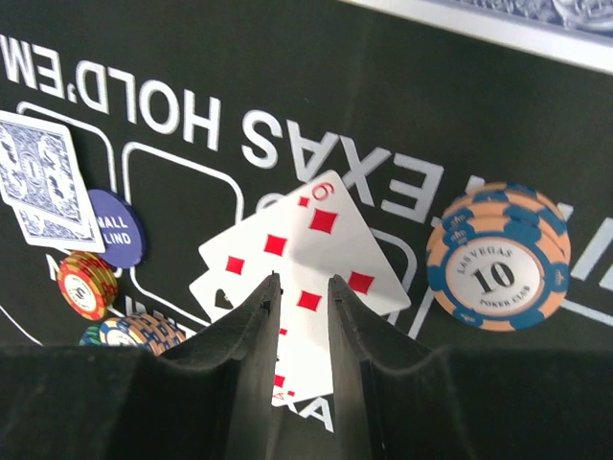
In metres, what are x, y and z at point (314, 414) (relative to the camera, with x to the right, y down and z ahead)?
(0.004, 0.099, 0.205)

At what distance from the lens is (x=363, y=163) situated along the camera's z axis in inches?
5.39

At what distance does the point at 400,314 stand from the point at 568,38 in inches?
4.23

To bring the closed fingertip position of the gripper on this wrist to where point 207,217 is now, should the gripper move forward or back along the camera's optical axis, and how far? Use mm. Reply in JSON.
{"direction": "forward", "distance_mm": 30}

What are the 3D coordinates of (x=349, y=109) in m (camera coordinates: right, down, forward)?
(0.015, -0.043, 0.131)

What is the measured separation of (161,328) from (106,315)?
0.062 metres

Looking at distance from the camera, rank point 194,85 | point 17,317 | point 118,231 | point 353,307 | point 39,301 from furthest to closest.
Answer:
point 17,317 > point 39,301 > point 118,231 > point 194,85 > point 353,307

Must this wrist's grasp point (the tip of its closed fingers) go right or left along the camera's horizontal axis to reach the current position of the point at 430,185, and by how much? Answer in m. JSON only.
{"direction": "right", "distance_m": 0.044}

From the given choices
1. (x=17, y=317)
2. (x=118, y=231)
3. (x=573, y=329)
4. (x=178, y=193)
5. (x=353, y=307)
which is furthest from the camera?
(x=17, y=317)

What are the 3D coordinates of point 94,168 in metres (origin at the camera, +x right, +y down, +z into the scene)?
(-0.114, -0.035, 0.200)

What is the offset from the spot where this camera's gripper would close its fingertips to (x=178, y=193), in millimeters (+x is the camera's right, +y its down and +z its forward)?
(-61, -39, 32)

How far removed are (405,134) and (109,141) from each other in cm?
14.6

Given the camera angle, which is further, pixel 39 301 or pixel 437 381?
pixel 39 301

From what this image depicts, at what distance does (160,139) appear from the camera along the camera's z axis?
0.173m

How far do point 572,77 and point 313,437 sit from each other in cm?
20.7

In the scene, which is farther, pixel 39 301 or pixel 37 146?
pixel 39 301

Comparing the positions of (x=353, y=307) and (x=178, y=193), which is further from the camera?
(x=178, y=193)

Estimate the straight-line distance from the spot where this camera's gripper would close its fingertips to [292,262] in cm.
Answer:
2.1

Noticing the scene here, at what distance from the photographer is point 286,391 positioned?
0.207 m

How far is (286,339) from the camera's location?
0.622 feet

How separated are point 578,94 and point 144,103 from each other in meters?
0.164

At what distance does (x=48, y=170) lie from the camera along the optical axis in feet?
0.697

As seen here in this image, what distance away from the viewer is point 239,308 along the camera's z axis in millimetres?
107

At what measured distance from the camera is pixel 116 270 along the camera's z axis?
0.229 m

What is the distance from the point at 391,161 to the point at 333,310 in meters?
0.055

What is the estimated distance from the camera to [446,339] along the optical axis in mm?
152

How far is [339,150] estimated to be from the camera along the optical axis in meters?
0.139
